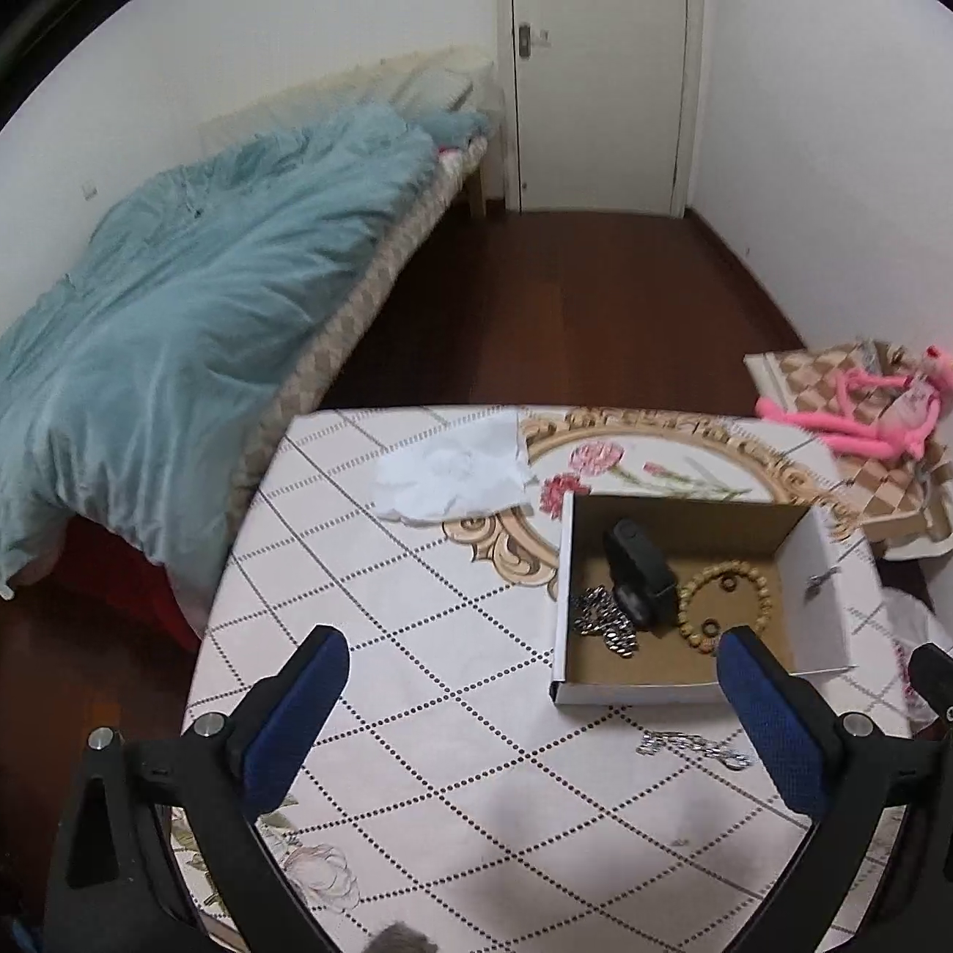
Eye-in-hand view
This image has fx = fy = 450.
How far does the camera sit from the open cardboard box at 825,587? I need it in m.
0.241m.
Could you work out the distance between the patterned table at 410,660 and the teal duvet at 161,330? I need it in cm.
37.4cm.
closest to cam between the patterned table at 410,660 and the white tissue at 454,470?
The patterned table.
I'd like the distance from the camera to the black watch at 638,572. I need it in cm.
27.0cm.
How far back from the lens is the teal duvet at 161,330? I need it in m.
0.292m.
